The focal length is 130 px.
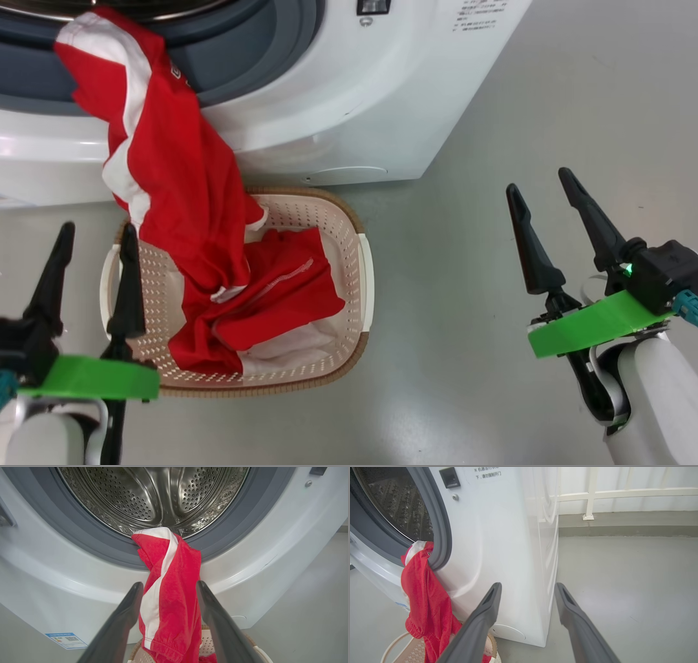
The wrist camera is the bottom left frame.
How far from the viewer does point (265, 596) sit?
11.23 inches

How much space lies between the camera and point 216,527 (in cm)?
26.0

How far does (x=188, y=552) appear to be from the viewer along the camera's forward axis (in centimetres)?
22.1

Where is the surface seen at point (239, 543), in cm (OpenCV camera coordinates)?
(10.9, -3.6, 22.2)

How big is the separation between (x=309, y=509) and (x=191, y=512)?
39.8cm

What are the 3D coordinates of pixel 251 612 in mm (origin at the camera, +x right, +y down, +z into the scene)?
(206, 127, 340)

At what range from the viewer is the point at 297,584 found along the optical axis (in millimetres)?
256

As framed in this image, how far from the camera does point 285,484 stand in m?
0.164

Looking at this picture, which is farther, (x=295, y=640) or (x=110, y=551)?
(x=295, y=640)

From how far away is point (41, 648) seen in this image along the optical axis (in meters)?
0.369

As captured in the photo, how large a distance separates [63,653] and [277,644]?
0.721 meters

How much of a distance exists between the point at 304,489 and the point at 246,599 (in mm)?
219

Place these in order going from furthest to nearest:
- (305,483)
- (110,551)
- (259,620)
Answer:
(259,620), (110,551), (305,483)

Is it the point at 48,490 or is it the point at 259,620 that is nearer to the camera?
the point at 48,490

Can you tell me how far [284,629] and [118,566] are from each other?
654 mm

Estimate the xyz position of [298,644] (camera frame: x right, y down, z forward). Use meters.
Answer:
(0.472, 0.300, 0.462)

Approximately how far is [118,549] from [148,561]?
0.064 metres

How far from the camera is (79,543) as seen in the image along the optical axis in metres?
0.209

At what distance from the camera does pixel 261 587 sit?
26.4cm

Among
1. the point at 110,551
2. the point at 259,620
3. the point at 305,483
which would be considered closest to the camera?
the point at 305,483

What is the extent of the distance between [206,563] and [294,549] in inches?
5.83

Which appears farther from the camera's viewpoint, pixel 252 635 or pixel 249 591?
pixel 252 635

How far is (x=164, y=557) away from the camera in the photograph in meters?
0.219
